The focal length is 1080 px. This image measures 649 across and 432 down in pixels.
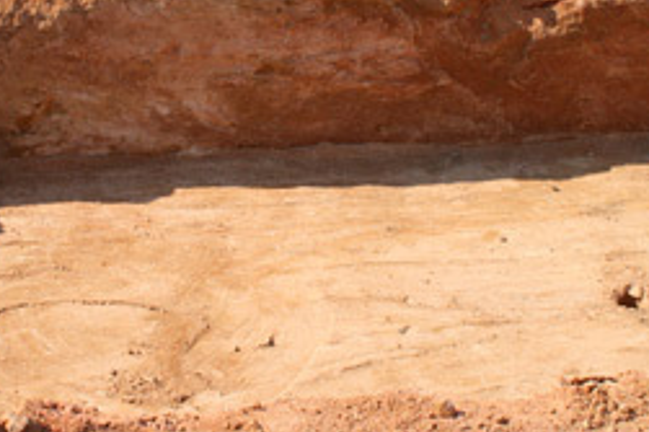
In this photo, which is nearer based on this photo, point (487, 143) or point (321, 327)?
point (321, 327)

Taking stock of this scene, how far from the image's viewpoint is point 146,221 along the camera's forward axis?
6423 mm

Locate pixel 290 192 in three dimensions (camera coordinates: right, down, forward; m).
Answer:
(-0.21, -0.15, 6.71)

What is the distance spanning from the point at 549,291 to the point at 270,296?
1.54m

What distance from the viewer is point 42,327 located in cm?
576

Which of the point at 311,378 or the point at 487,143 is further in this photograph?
the point at 487,143

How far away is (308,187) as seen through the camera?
266 inches

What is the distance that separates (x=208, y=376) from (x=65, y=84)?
6.81 ft

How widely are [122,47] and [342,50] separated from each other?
1.34 meters

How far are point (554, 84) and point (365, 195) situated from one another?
55.8 inches

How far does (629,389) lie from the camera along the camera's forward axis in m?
5.01

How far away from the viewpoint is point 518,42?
6736mm

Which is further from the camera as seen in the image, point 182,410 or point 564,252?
point 564,252

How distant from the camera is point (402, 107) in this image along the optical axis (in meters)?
6.90

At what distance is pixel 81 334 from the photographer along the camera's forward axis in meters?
5.73

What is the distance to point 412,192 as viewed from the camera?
6.78m

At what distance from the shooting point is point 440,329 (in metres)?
5.83

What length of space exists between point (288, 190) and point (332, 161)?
39 cm

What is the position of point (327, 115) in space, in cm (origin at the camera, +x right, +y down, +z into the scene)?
(1, -64, 685)

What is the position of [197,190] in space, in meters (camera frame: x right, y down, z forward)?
(-0.79, -0.16, 6.64)

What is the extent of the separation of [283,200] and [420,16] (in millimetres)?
1402
